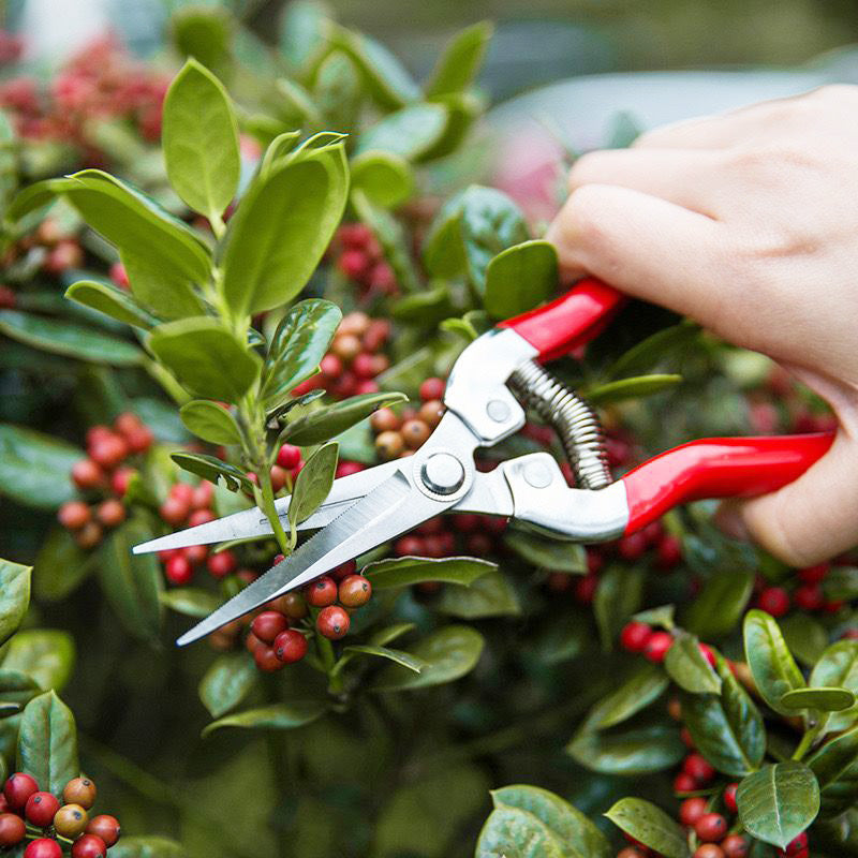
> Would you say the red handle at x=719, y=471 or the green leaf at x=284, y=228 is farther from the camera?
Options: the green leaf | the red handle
the red handle
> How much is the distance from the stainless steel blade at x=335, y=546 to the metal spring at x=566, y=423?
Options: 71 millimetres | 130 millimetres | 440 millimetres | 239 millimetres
71 millimetres
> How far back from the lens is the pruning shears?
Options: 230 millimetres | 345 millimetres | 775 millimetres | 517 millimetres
345 millimetres
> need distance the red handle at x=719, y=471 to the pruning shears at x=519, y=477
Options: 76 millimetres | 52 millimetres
52 millimetres
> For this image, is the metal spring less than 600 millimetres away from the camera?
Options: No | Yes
Yes
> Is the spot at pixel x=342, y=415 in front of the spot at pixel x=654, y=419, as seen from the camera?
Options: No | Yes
Yes
